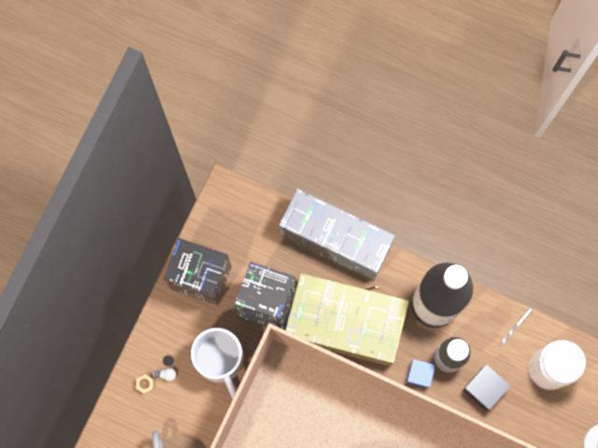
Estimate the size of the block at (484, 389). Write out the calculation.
Physical size ≈ 5.3 cm
Edges: (474, 401), (497, 375)
Apparent size = √((497 - 474)² + (401 - 375)²) = 35 px
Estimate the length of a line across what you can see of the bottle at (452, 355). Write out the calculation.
Physical size ≈ 4.6 cm
Edges: (441, 344), (462, 366)
Apparent size = √((462 - 441)² + (366 - 344)²) = 30 px
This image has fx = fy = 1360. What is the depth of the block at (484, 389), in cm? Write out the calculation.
Depth = focal length × physical size / apparent size = 1360 × 5.3 / 35 = 205.9 cm
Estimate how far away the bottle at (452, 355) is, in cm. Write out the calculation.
Depth = focal length × physical size / apparent size = 1360 × 4.6 / 30 = 208.5 cm
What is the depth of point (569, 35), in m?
2.789
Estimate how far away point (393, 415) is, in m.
2.127
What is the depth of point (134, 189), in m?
2.107
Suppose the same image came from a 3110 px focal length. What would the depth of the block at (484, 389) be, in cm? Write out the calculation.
Depth = focal length × physical size / apparent size = 3110 × 5.3 / 35 = 470.9 cm
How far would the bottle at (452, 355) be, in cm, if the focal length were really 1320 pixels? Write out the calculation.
Depth = focal length × physical size / apparent size = 1320 × 4.6 / 30 = 202.4 cm
